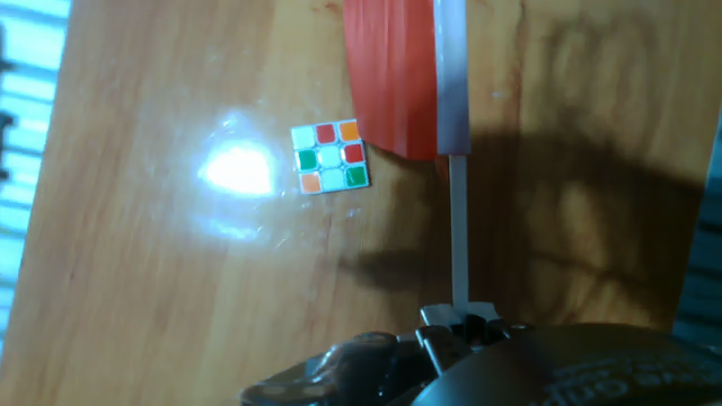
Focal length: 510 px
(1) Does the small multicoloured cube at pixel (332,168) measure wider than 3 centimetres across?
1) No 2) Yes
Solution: 2
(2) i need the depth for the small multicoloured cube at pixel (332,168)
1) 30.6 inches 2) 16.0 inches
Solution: 2
